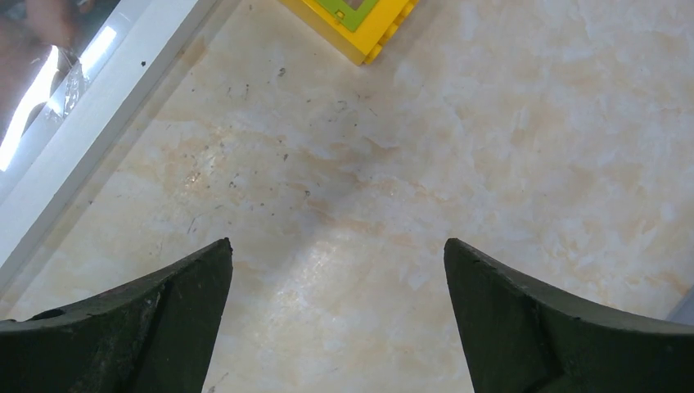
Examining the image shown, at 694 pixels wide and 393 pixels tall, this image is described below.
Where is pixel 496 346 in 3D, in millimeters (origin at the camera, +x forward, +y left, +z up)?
(100, -42, -42)

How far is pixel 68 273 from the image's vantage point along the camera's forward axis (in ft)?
0.778

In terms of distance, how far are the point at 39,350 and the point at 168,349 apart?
4.3 centimetres

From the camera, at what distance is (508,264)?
0.277m

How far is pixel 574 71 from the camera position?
0.261 metres

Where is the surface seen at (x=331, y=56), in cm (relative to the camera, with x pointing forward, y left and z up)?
(23.8, 1.0, 9.6)

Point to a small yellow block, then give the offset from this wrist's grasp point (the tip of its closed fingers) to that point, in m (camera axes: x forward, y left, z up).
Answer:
[361, 20], offset (0.055, -0.012, 0.124)

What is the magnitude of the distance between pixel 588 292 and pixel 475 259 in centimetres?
24.1

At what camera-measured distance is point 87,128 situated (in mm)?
214

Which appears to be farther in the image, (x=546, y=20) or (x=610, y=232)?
(x=610, y=232)

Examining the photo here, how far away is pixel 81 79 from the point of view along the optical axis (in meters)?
0.212

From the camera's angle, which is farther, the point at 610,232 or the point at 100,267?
the point at 610,232

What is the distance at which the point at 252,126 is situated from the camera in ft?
0.776

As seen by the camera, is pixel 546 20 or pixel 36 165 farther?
pixel 546 20

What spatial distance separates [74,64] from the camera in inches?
8.28

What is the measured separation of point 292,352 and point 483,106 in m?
0.230

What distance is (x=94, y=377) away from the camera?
6.6cm

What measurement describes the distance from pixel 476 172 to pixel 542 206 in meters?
0.062
